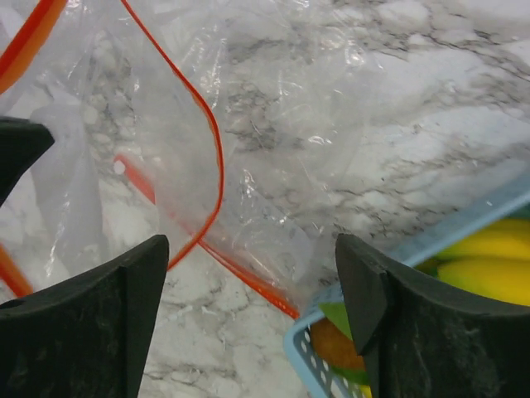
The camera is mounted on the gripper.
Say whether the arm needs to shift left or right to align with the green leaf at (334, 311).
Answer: Right
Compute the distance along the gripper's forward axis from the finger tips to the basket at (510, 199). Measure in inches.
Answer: About 2.3 inches
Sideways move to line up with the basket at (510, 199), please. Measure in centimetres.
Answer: Right by 17.6 centimetres
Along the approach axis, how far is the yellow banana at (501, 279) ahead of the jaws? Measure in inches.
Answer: About 0.3 inches
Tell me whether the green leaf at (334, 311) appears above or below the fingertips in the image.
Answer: Below
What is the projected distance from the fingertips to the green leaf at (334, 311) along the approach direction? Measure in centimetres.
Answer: About 0.8 centimetres
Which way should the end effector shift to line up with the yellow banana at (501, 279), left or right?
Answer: Right
